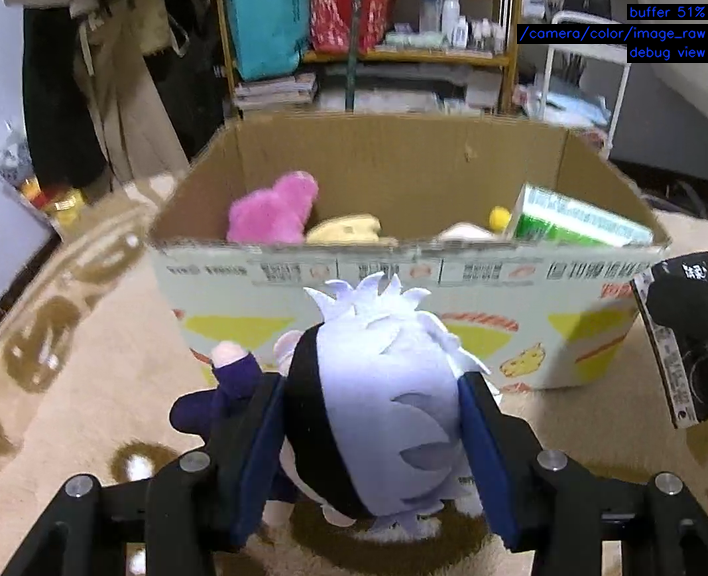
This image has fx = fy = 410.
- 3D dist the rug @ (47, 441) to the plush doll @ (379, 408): 25.3cm.
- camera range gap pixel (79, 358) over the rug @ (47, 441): 5.1cm.
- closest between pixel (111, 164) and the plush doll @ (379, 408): The plush doll @ (379, 408).
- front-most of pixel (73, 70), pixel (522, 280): Pixel (522, 280).
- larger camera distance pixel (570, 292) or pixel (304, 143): Pixel (304, 143).
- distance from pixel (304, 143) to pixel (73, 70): 81.6cm.
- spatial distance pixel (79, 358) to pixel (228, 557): 19.0cm.
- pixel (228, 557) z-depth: 16.7cm.
